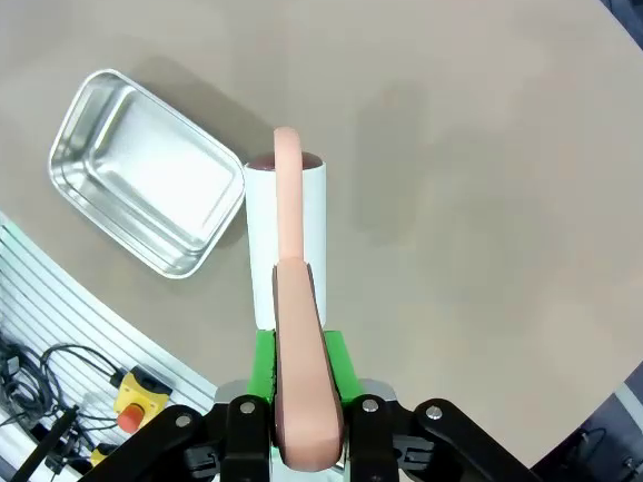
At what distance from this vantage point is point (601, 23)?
0.975 ft

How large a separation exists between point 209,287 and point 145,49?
25.2cm

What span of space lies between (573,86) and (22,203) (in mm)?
618

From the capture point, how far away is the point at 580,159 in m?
0.34

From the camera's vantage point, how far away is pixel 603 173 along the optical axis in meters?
0.34

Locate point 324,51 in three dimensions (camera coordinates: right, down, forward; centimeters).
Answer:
(0.3, -16.8, 33.4)

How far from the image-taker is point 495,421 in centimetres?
42.2

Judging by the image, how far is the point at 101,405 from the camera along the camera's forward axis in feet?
2.12

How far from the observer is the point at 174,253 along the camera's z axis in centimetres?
36.7

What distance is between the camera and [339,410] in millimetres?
108

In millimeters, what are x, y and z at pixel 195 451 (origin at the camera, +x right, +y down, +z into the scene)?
(-33, 55, 92)

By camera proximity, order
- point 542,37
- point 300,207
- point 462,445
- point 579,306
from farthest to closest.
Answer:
point 579,306
point 542,37
point 300,207
point 462,445

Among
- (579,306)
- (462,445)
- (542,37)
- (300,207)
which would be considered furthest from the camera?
(579,306)

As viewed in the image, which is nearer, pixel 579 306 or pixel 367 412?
pixel 367 412

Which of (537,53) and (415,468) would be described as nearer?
(415,468)

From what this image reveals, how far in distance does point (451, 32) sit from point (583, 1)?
0.524ft

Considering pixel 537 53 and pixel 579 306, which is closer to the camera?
pixel 537 53

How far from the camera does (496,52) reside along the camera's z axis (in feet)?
1.05

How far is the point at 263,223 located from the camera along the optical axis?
0.20m

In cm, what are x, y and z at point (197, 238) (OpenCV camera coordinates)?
(-12.2, -0.3, 38.5)

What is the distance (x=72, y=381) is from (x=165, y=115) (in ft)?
1.90

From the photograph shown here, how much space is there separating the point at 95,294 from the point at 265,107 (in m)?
0.29

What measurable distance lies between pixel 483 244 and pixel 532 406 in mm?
224
